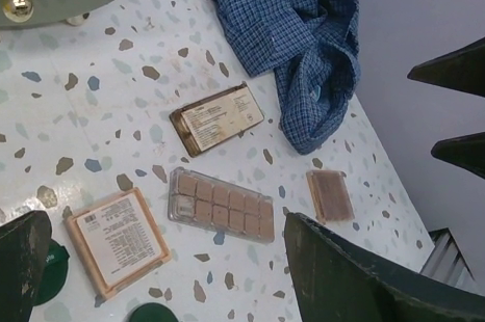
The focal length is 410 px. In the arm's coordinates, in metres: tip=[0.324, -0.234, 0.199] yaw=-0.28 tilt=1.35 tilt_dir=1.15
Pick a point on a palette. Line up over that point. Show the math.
Palette: at (206, 203)
Where the gripper would land: (27, 287)
Error right in the image ≈ 0.153 m
Error up in the image ≈ 0.092 m
Image right, in the arm's axes = (cos(yaw), sin(yaw)) = (cos(-0.28), sin(-0.28)) = (0.961, -0.276)
Image up, in the arm's axes = (-sin(yaw), cos(yaw)) = (0.276, 0.961)
Move = error right × image right + error up × image up = 0.153 × (0.961, -0.276) + 0.092 × (0.276, 0.961) = (0.172, 0.046) m
Target = tip + move = (0.324, -0.234) + (0.172, 0.046) = (0.496, -0.188) m
Distance to move = √(0.172² + 0.046²) = 0.178 m
Lined up to begin with (within 0.02 m)? 0.178 ≥ 0.02, so no
